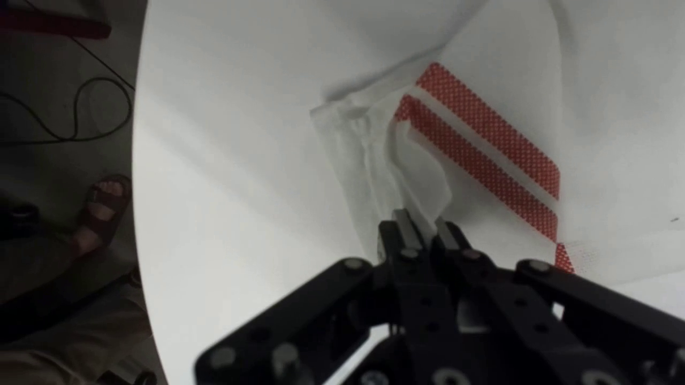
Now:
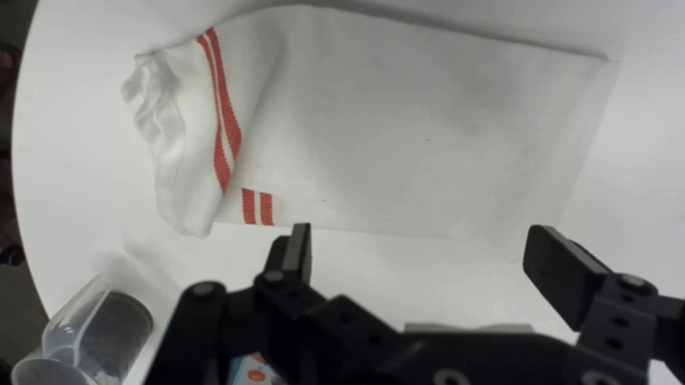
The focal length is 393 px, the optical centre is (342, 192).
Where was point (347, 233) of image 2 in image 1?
[660, 245]
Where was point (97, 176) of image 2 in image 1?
[251, 246]
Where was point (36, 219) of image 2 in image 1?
[183, 324]
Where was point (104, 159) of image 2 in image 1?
[258, 219]
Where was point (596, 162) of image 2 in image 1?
out of view
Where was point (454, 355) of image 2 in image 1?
on the gripper
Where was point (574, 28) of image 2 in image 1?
out of view
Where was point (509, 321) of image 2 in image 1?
out of view
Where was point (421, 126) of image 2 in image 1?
out of view
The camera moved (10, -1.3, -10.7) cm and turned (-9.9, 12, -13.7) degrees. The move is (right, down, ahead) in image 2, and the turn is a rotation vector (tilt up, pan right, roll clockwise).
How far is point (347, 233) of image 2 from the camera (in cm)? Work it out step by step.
Match in image 1: (660, 245)
Lens distortion: small
With the camera's turn undone = (660, 245) rotated by (9.9, -12, 13.7) degrees = (528, 229)
Parallax in x = 528 - 347 = 181 px
Pixels from centre = 528 - 342 = 186 px
Depth = (focal length * move right - pixels from centre * move ahead) / parallax = (393 * 10 - 186 * (-10.7)) / 181 = (3930 - (-1990.2)) / 181 = 5920.2 / 181 = 32.7 cm
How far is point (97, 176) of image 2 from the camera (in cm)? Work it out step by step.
Match in image 1: (251, 246)
Lens distortion: small
With the camera's turn undone = (251, 246) rotated by (9.9, -12, 13.7) degrees = (157, 145)
Parallax in x = 157 - 97 = 60 px
Pixels from centre = 157 - 342 = -185 px
Depth = (focal length * move right - pixels from centre * move ahead) / parallax = (393 * 10 - (-185) * (-10.7)) / 60 = (3930 - 1979.5) / 60 = 1950.5 / 60 = 32.5 cm
